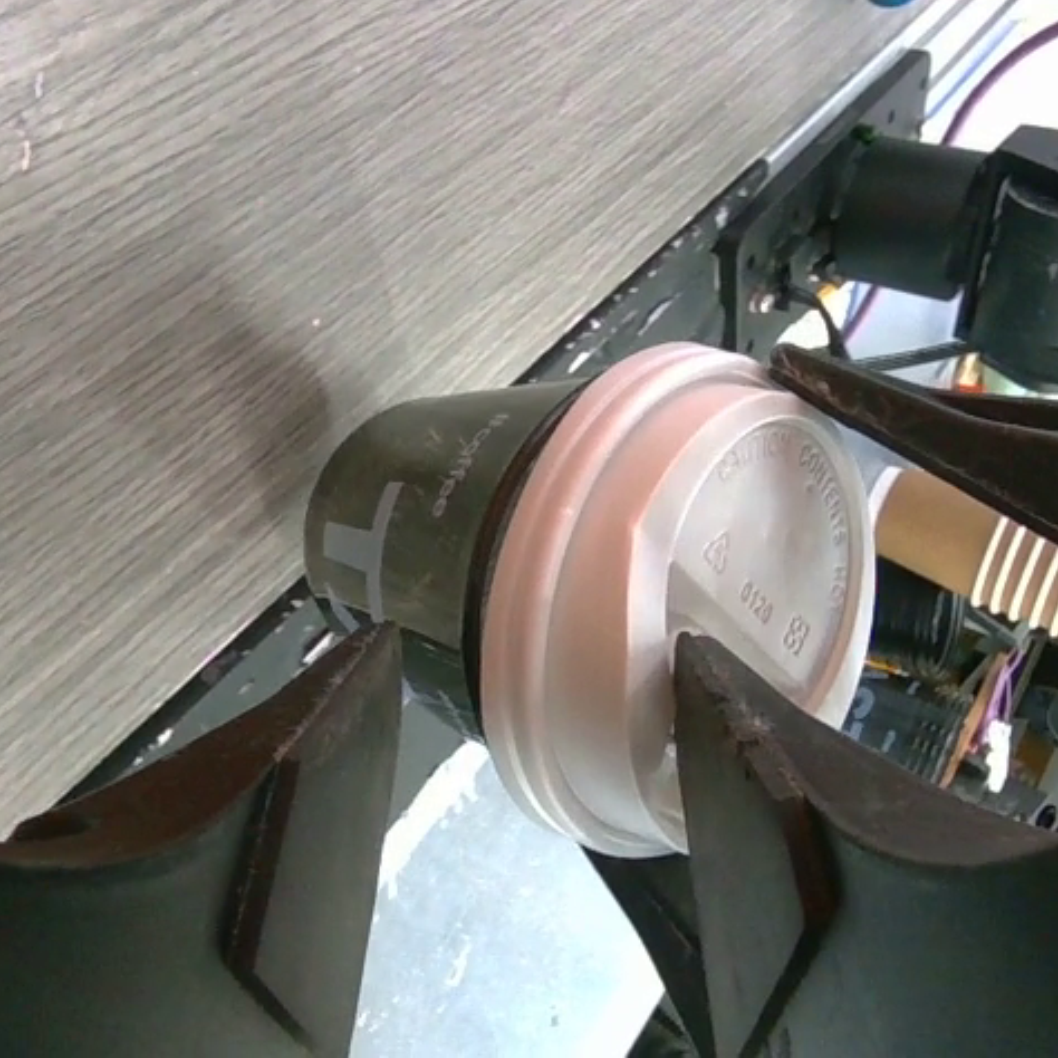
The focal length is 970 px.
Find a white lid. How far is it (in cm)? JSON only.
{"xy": [690, 523], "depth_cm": 14.6}
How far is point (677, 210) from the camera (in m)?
0.34
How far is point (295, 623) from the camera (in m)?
0.25
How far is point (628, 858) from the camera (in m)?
0.17
